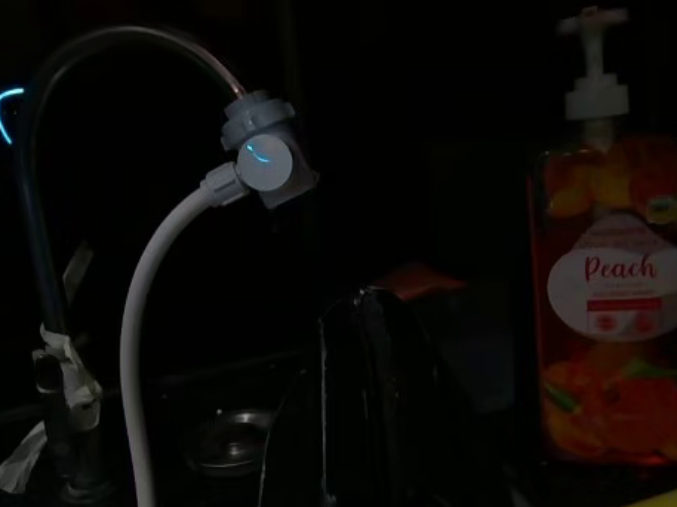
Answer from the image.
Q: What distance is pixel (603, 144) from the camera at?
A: Approx. 34.3 cm.
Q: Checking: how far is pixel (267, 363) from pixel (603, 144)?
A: Approx. 29.5 cm.
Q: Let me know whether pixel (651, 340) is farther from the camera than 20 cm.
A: Yes.
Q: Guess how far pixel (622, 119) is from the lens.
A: Approx. 35.4 cm.
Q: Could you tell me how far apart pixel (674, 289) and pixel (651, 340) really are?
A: Approx. 3.2 cm.
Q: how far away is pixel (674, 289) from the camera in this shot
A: Approx. 34.5 cm.
